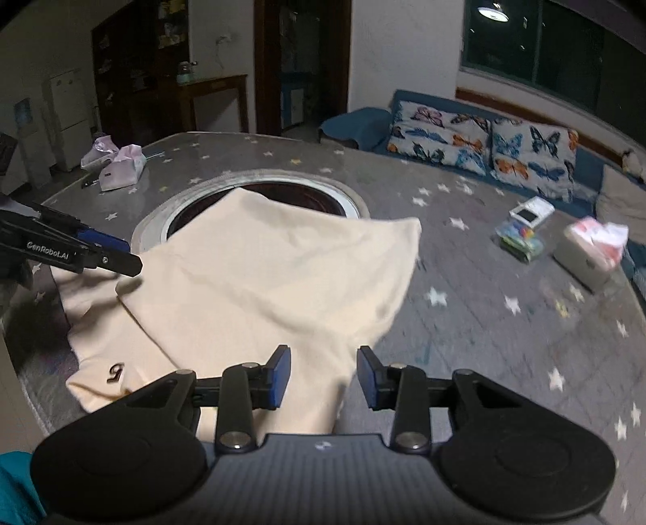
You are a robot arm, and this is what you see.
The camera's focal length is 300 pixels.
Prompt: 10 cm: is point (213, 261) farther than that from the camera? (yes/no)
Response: yes

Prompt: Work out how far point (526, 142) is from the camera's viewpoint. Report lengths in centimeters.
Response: About 141.5 cm.

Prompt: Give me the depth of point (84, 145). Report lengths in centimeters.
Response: 287.2 cm or so.

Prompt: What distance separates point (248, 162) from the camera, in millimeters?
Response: Point (248, 162) sits about 553 mm away.

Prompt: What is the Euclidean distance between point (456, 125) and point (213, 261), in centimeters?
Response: Around 185.6 cm.

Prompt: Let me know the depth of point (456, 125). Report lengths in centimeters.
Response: Looks like 158.2 cm.

